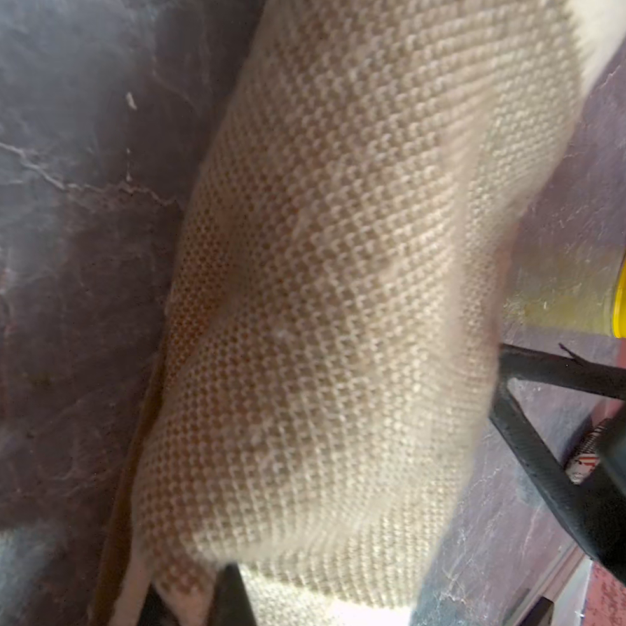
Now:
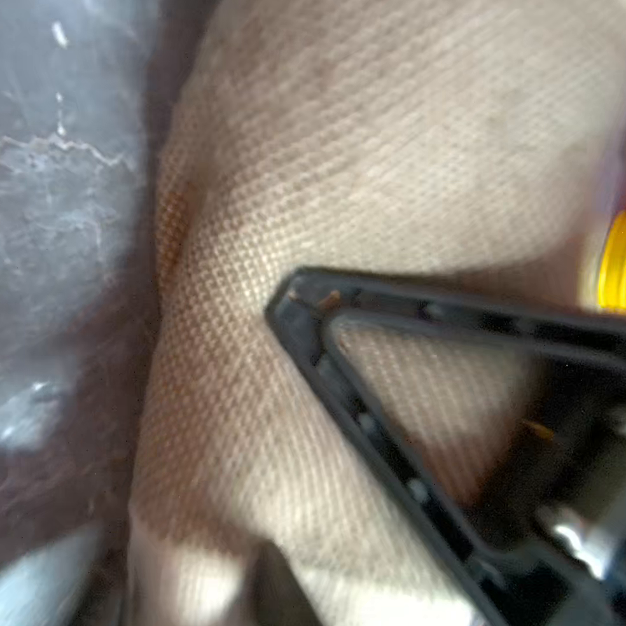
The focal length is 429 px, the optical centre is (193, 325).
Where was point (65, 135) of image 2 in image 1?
[131, 182]
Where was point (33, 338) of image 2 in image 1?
[98, 349]
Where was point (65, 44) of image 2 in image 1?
[134, 108]
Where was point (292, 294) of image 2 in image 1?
moved
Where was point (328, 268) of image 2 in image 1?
moved
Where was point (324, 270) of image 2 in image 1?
moved
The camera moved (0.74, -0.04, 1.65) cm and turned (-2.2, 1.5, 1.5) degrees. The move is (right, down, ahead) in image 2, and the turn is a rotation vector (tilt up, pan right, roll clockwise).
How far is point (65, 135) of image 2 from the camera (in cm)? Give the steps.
Match in image 1: (131, 182)
Lens distortion: small, but non-square pixels can throw off triangulation
Estimated depth ≈ 8.9 cm
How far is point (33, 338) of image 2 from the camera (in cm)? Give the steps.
Match in image 1: (98, 349)
Lens distortion: small
Corrected for the turn = (98, 349) rotated by (2.2, -1.5, -1.5) degrees = (87, 335)
Shift in x = 87 - 33 = 54 px
Pixels from centre = 87 - 193 = -106 px
Depth = (focal length × move right - pixels from centre × move ahead) / shift = (429 × 0.74 - (-106) × 1.65) / 54 = (317.46 - (-174.9)) / 54 = 492.36 / 54 = 9.1 cm
